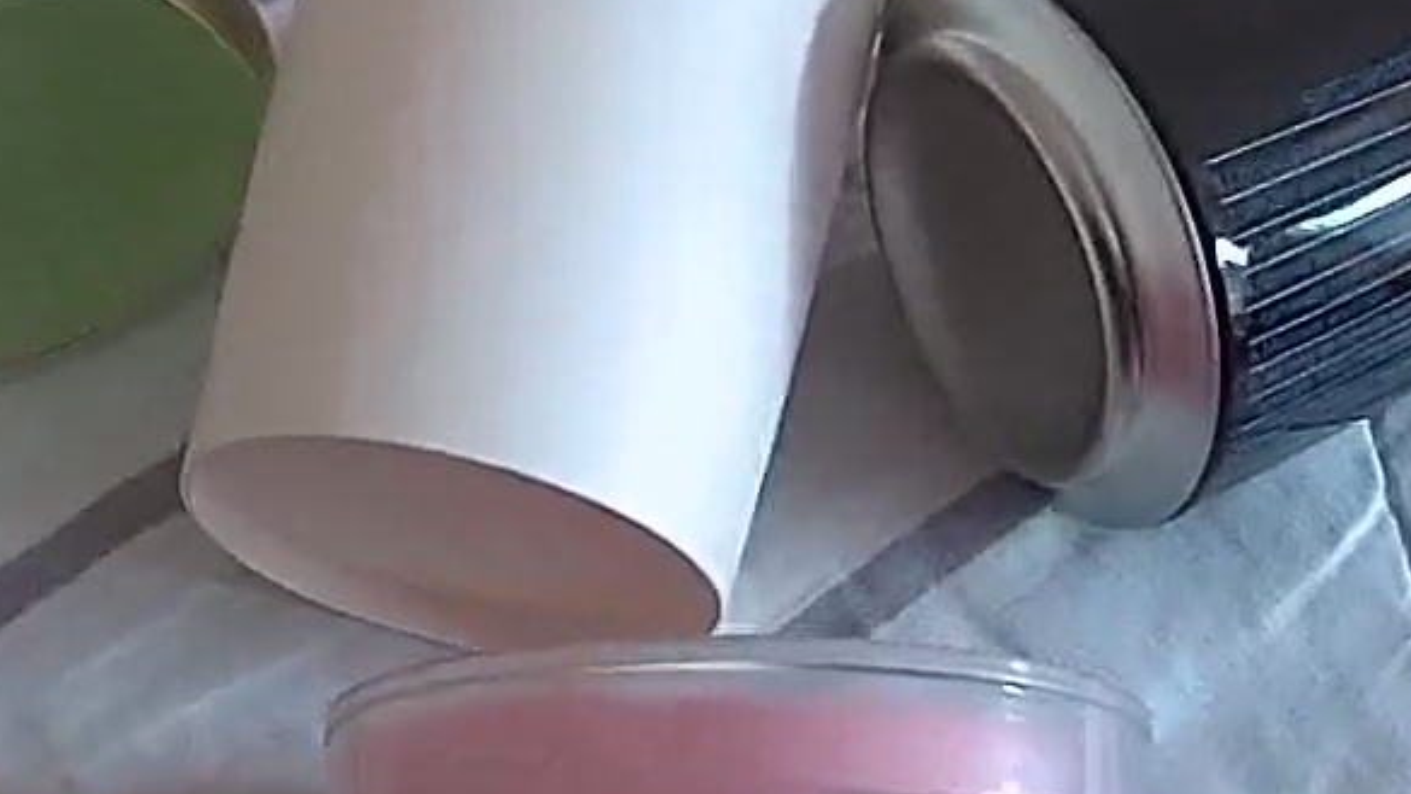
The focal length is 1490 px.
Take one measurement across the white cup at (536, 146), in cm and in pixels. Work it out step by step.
Real size ≈ 5.6 cm
Endpoints: (278, 71), (831, 232)
Size in pixels = √((831 - 278)² + (232 - 71)²) = 576 px
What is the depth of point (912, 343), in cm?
17.7
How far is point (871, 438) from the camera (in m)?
0.171
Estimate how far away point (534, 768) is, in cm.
9.1
